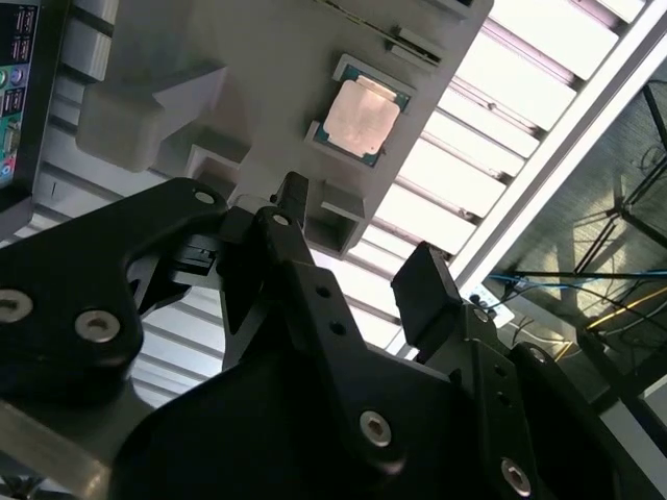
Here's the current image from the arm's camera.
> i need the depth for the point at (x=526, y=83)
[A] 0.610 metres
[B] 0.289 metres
[B]
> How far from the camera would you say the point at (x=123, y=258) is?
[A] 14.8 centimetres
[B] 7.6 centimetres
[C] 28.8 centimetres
[B]
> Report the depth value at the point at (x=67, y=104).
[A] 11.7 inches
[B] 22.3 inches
[A]
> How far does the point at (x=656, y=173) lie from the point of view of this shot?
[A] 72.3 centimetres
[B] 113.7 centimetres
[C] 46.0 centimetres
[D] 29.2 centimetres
[B]
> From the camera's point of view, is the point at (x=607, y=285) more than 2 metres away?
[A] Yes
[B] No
[B]
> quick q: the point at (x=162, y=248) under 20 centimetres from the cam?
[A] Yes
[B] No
[A]
